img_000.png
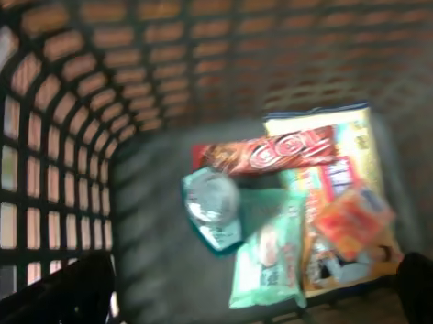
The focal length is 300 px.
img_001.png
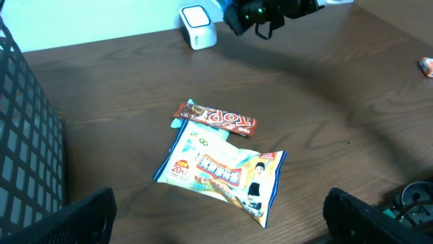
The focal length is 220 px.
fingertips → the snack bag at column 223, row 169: 0.314 metres
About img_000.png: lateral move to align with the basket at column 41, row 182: left 0.154 metres
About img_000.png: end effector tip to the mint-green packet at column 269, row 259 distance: 0.226 metres
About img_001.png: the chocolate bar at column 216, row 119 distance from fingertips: 0.388 metres
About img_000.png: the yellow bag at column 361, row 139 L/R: right
